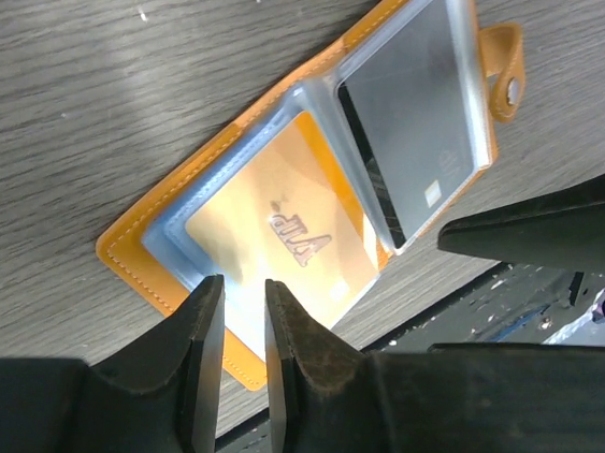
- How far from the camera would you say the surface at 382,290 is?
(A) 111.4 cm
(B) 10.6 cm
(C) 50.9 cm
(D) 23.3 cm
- D
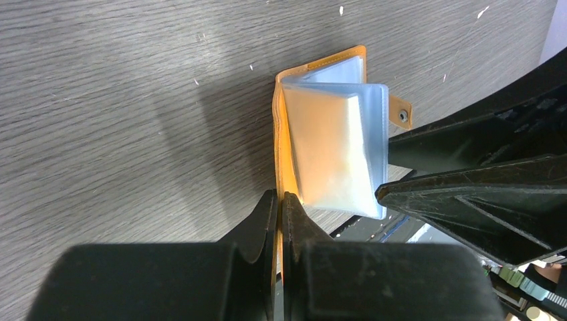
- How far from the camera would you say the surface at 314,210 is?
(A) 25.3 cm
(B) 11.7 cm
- A
